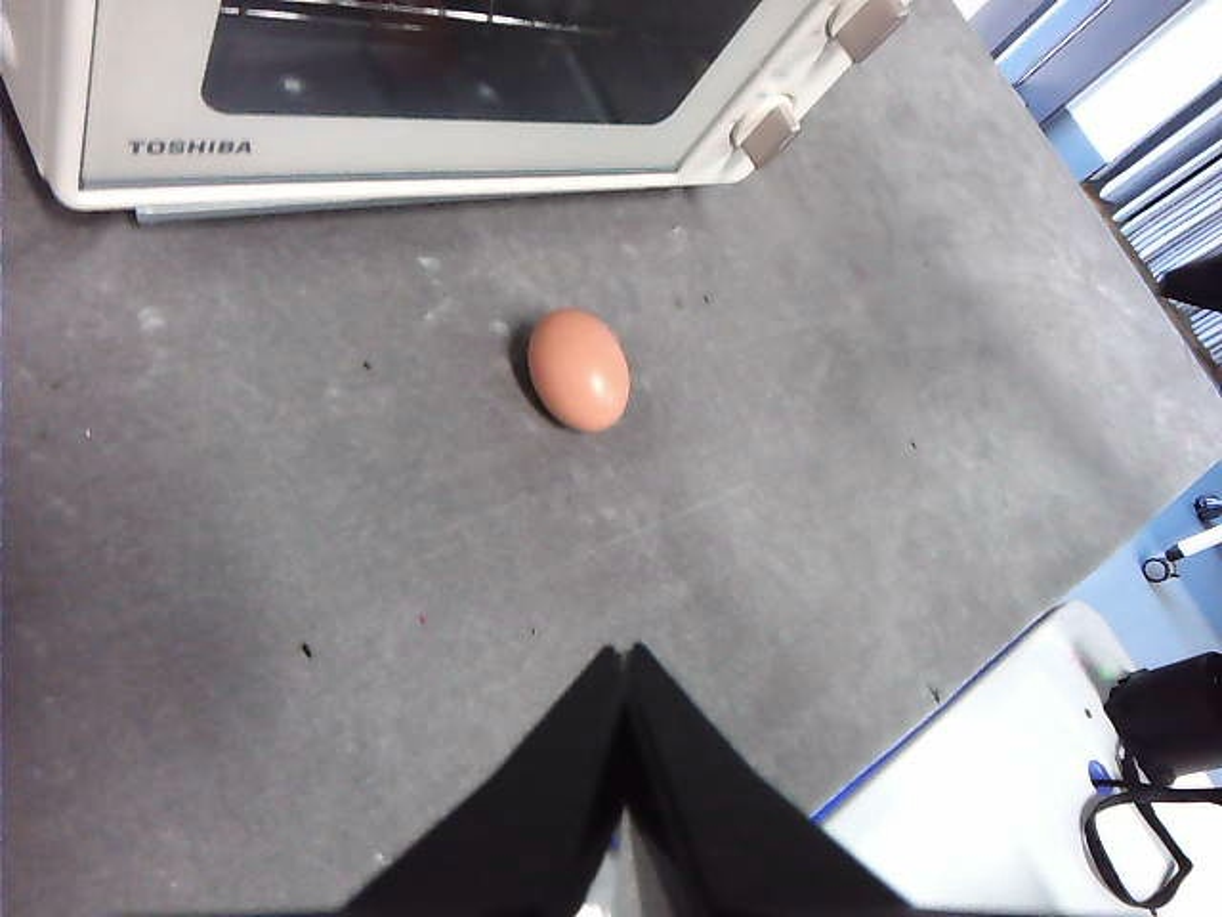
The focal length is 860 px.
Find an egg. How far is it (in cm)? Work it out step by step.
Position in the image: (575, 354)
Opposite edges: (556, 313), (602, 428)
Size in the image = sqrt((602 - 556)^2 + (428 - 313)^2) = 124 px
True size: about 5.7 cm
Depth = focal length * true size / size in the image = 860 * 5.7 / 124 = 39.5 cm
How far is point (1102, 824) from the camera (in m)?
0.477
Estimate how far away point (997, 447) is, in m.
0.609
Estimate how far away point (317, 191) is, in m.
0.351
